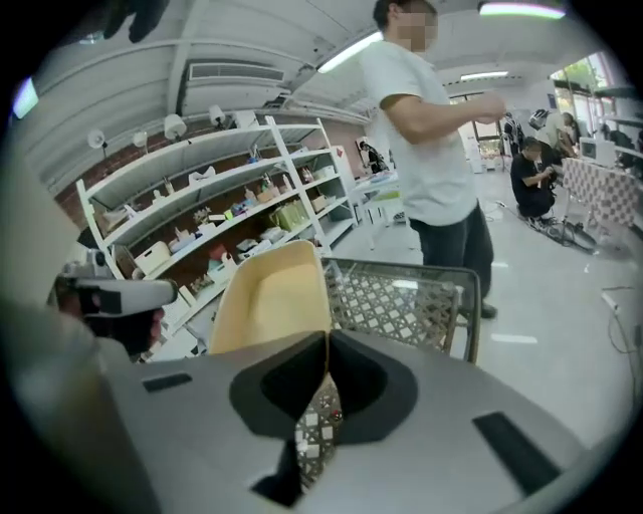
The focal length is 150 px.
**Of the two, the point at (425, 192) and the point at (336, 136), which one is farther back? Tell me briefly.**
The point at (336, 136) is further.

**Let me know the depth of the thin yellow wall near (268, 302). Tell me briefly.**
It's 162 millimeters away.

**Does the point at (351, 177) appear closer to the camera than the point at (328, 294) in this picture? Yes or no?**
No

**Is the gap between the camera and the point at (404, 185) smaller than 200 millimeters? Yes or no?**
No

